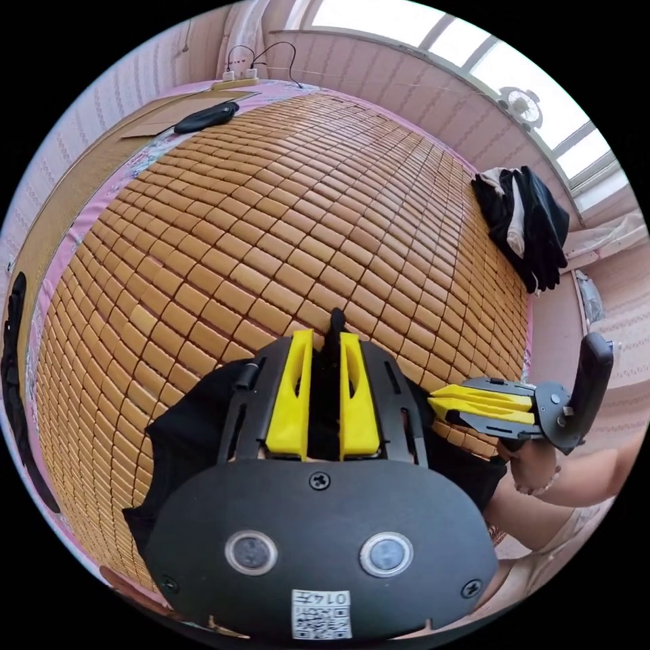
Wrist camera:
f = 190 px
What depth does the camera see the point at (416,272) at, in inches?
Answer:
9.5
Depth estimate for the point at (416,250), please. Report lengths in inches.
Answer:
9.8
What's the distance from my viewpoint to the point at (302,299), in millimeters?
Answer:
199
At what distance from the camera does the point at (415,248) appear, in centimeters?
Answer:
25.0
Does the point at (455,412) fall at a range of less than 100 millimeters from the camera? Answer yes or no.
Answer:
No.
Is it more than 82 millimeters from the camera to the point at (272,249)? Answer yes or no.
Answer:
Yes.
